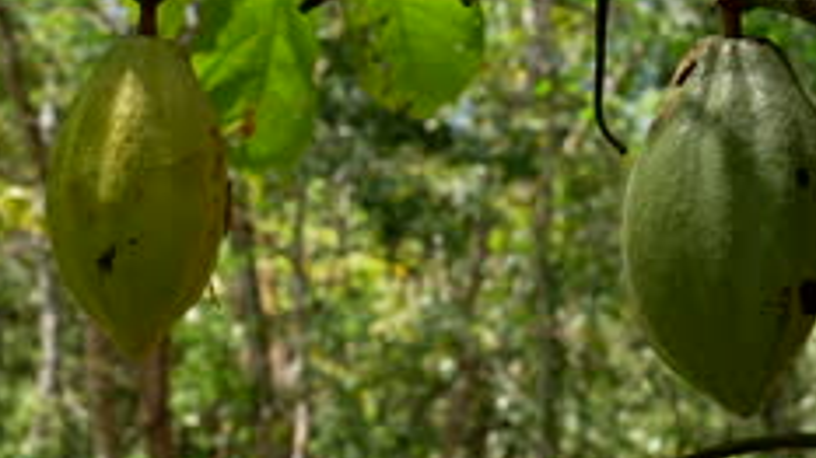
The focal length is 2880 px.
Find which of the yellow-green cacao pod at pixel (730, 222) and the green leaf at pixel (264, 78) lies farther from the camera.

The green leaf.

